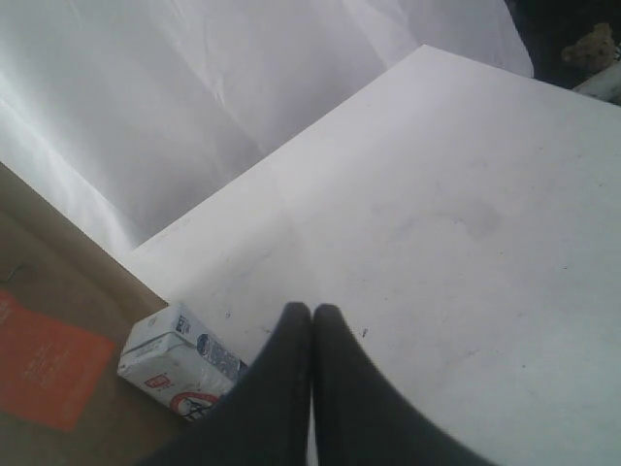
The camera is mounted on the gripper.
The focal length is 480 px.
Question: How much further from the camera does the surface at (x=216, y=186) appear to be than the carton at (x=174, y=360), in mm? No need to be exact. Format: JSON
Answer: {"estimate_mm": 531}

Question: How far is the pouch at (x=44, y=374) from where the picture was taken, in mm? No need to be exact. Format: JSON
Answer: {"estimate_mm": 293}

Question: Please compute the straight-line distance between the surface at (x=159, y=151) and the surface at (x=216, y=186). Use mm. No need to be exact. Format: JSON
Answer: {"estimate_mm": 111}

Question: camera distance: the surface at (x=147, y=344) less than the surface at (x=265, y=257)? Format: JSON
Answer: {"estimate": true}

Question: Check which of the surface at (x=512, y=249) and the surface at (x=159, y=151) is farther from the camera. Format: JSON
Answer: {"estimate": "surface at (x=159, y=151)"}

Question: From this vantage point, how far off is the surface at (x=189, y=322), in mm? No need to be exact. Format: JSON
Answer: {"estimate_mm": 323}

Question: distance from camera to the surface at (x=92, y=377), in mm? No need to be exact. Format: JSON
Answer: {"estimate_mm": 316}

